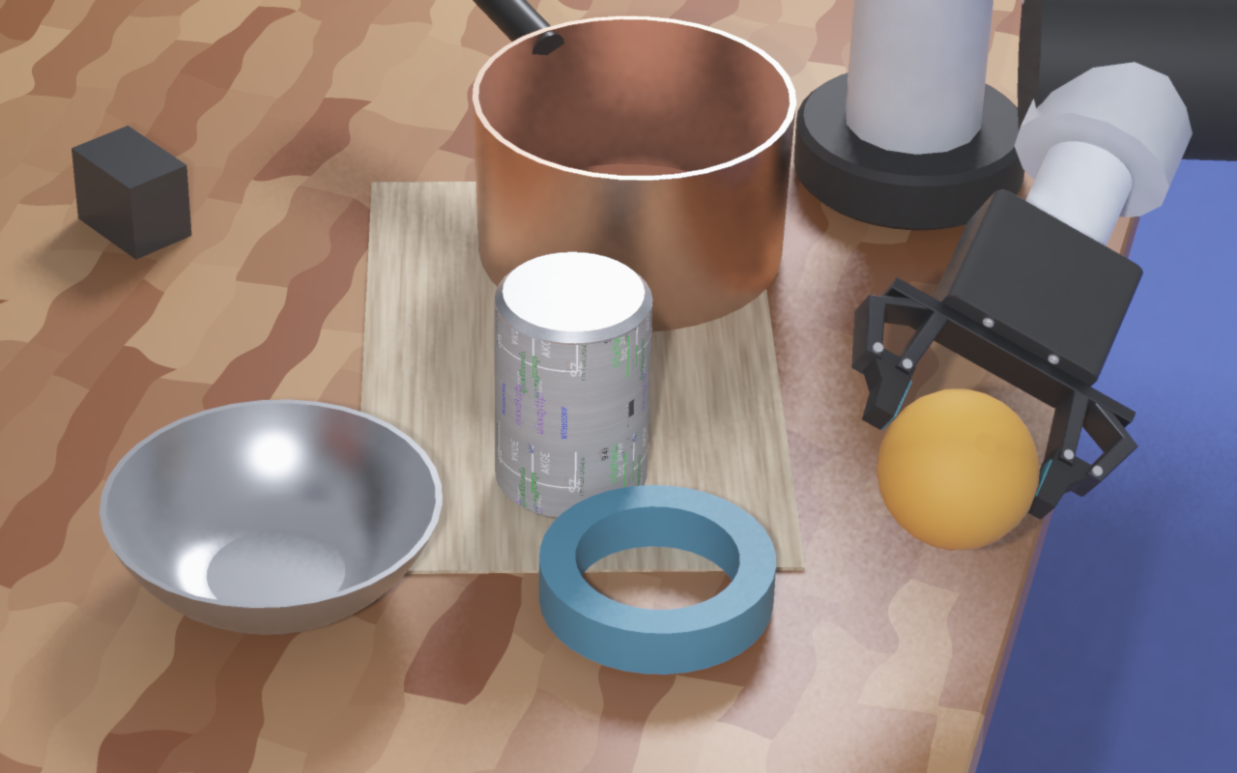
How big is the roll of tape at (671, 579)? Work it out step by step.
Real size ≈ 10.7 cm
Edges: (539, 579), (774, 579)
Apparent size = 774 - 539 = 235 px
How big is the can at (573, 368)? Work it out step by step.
Real size ≈ 12.0 cm
Edges: (573, 253), (573, 505)
Apparent size = 505 - 253 = 252 px
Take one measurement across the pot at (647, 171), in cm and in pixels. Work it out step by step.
Real size ≈ 16.4 cm
Edges: (475, 155), (787, 184)
Apparent size = sqrt((787 - 475)^2 + (184 - 155)^2) = 313 px
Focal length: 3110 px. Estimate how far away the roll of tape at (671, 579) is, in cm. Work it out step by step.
Distance from the camera = focal length * real size / apparent size = 3110 * 10.7 / 235 = 141.6 cm
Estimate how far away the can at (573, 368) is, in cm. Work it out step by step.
Distance from the camera = focal length * real size / apparent size = 3110 * 12.0 / 252 = 148.1 cm
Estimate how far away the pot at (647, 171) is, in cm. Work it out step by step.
Distance from the camera = focal length * real size / apparent size = 3110 * 16.4 / 313 = 163.0 cm
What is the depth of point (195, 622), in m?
1.428
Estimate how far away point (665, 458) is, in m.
1.534
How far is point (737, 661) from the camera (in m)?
1.413
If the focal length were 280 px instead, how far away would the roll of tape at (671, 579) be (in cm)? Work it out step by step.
Distance from the camera = focal length * real size / apparent size = 280 * 10.7 / 235 = 12.7 cm
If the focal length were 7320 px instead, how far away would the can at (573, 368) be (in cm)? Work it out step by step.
Distance from the camera = focal length * real size / apparent size = 7320 * 12.0 / 252 = 348.6 cm
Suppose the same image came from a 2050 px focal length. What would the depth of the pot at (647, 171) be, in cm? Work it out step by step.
Distance from the camera = focal length * real size / apparent size = 2050 * 16.4 / 313 = 107.4 cm
